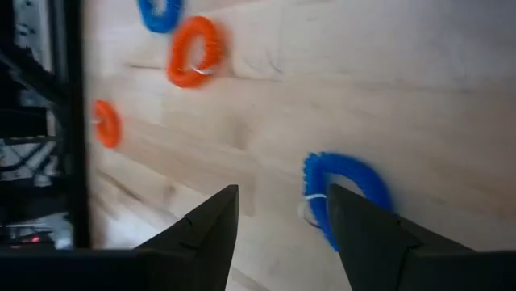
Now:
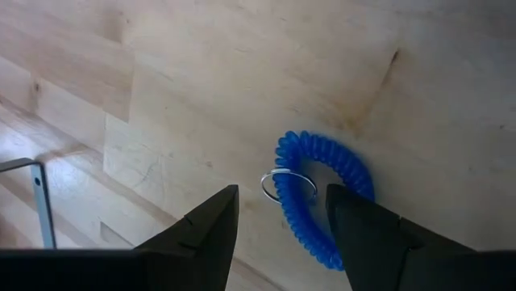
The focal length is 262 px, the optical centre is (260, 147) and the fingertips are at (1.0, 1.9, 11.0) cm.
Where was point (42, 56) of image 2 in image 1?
[177, 164]
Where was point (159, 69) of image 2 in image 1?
[281, 168]
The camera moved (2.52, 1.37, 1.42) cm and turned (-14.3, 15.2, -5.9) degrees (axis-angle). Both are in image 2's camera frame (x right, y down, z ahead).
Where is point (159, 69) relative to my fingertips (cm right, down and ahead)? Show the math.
In image 1: (281, 168)
Lens distortion: small
Corrected for the turn = (281, 168) rotated by (14.3, -15.2, 5.9) degrees = (212, 100)
Disparity in x = 212 - 159 = 53 px
Pixels from centre = 212 - 260 = -48 px
Depth = (focal length · move right - pixels from centre · move ahead) / disparity = (262 · 2.52 - (-48) · 1.42) / 53 = (660.24 - (-68.16)) / 53 = 728.4 / 53 = 13.7 cm
Right of the camera = (x - centre x) · depth / focal length = (159 - 260) · 13.7 / 262 = -5.3 cm
Down from the camera = (y - centre y) · depth / focal length = (69 - 147) · 13.7 / 262 = -4.1 cm
From the fingertips = (right, down, depth) - fingertips = (-5.3, -4.1, 13.7) - (1.0, 1.9, 11.0) = (-6.3, -6.0, 2.7) cm
Between the fingers? no
